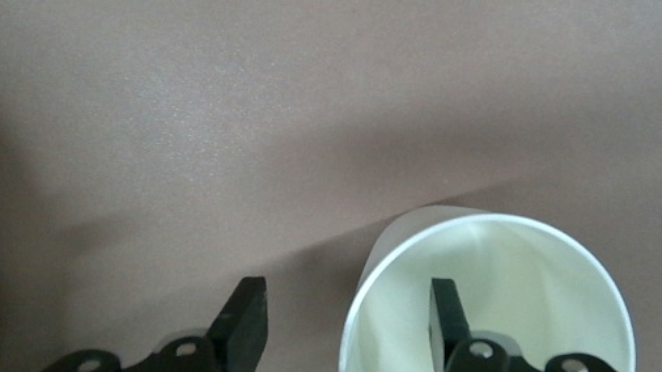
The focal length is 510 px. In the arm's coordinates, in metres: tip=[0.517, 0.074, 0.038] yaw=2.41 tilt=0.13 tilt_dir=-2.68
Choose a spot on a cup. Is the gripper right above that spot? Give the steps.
Cup: at (533, 287)
Going straight down, the gripper lands at: (346, 322)
Error right in the picture ~ 0.069 m
Error up in the picture ~ 0.003 m
Picture right, in the arm's axes = (cos(yaw), sin(yaw)) = (cos(2.41), sin(2.41)) = (-0.744, 0.668)
Picture up, in the arm's axes = (-sin(yaw), cos(yaw)) = (-0.668, -0.744)
Move = error right * picture right + error up * picture up = 0.069 * (-0.744, 0.668) + 0.003 * (-0.668, -0.744) = (-0.053, 0.044) m
Target = tip + move = (0.517, 0.074) + (-0.053, 0.044) = (0.464, 0.118) m
Distance to move = sqrt((-0.053)**2 + 0.044**2) = 0.069 m
Lined up (within 0.02 m)? 0.069 >= 0.02, so no
